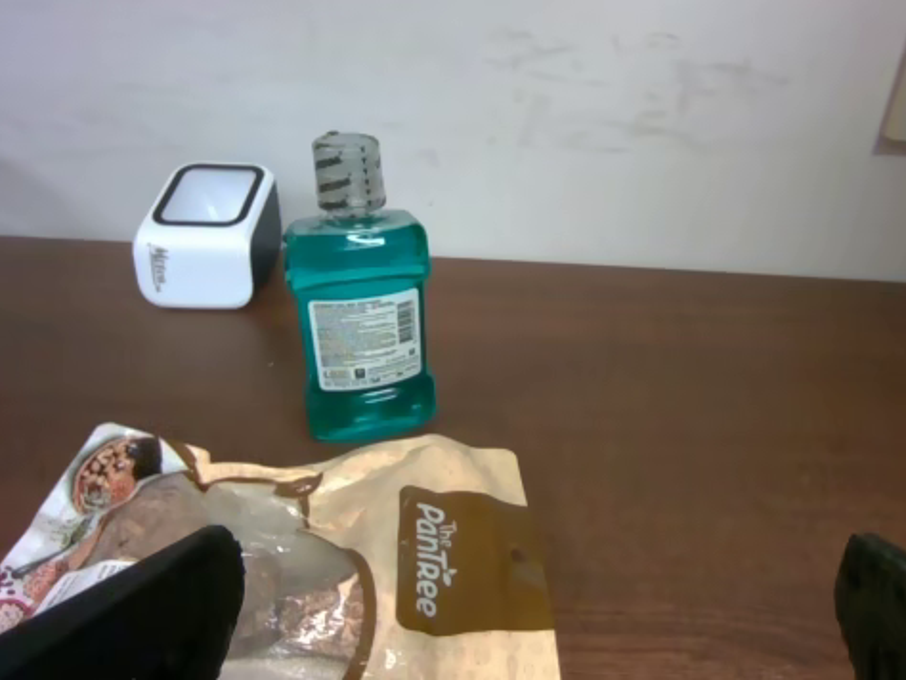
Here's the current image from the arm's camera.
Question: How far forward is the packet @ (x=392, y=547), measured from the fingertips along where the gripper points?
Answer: ~5.3 in

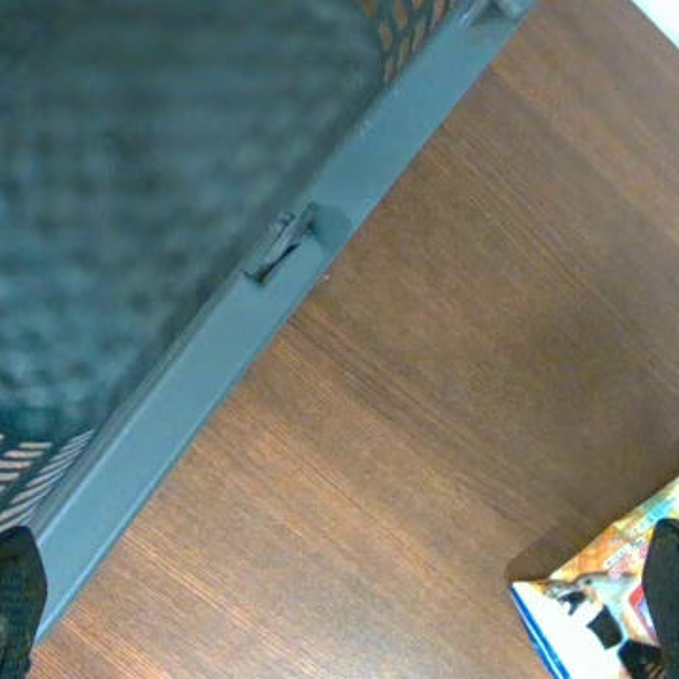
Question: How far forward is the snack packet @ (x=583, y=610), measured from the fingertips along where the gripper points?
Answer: ~9.0 in

